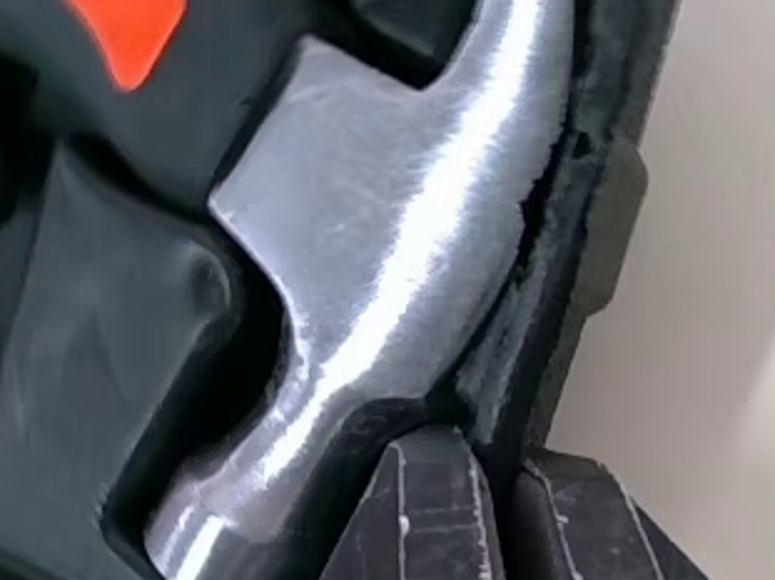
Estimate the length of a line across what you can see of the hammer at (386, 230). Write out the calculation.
True size ≈ 3.0 cm
Endpoints: (244, 151), (497, 292)
Apparent size = sqrt((497 - 244)^2 + (292 - 151)^2) = 290 px
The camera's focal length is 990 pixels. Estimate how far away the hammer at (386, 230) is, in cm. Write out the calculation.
Distance = focal length * true size / apparent size = 990 * 3.0 / 290 = 10.2 cm
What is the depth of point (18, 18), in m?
0.107
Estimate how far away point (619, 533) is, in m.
0.080
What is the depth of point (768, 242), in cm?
12.4
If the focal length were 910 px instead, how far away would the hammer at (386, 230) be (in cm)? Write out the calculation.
Distance = focal length * true size / apparent size = 910 * 3.0 / 290 = 9.4 cm
